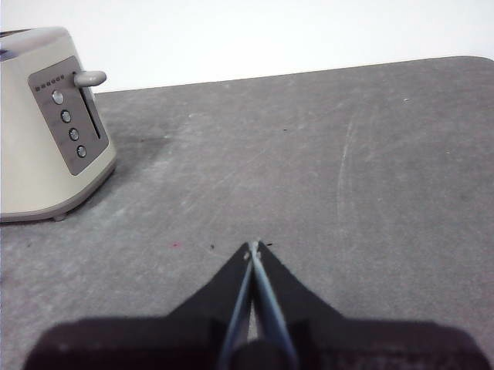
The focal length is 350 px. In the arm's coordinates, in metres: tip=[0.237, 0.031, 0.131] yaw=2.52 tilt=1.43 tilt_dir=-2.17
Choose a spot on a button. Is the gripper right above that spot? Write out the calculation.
Button: at (58, 97)
Going straight down, the gripper lands: below the image
Gap right in the image ≈ -0.200 m
Gap up in the image ≈ 0.258 m
Image right, in the arm's axes = (cos(yaw), sin(yaw)) = (cos(2.52), sin(2.52)) = (-0.813, 0.582)
Image up, in the arm's axes = (-sin(yaw), cos(yaw)) = (-0.582, -0.813)
Move = gap right * image right + gap up * image up = -0.200 * (-0.813, 0.582) + 0.258 * (-0.582, -0.813) = (0.012, -0.326) m
Target = tip + move = (0.237, 0.031) + (0.012, -0.326) = (0.249, -0.295) m
Distance to move = sqrt(0.012^2 + (-0.326)^2) = 0.326 m
Lined up (within 0.02 m)? 0.326 >= 0.02, so no
